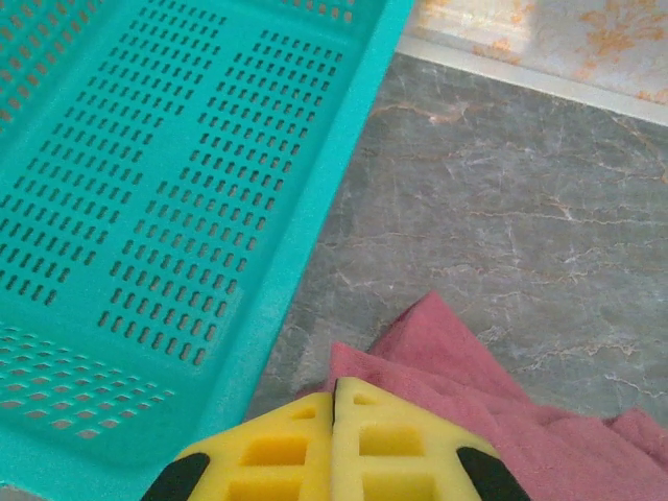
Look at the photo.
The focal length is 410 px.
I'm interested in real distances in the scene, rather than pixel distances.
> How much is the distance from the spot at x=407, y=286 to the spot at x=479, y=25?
228 mm.
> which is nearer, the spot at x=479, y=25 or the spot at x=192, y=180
The spot at x=192, y=180.
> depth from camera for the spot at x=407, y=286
262 mm.
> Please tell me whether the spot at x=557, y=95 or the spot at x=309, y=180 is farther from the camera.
The spot at x=557, y=95.
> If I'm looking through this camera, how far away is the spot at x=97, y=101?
296 mm.
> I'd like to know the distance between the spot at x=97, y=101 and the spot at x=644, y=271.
399 mm.
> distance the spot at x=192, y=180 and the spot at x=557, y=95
288 mm.
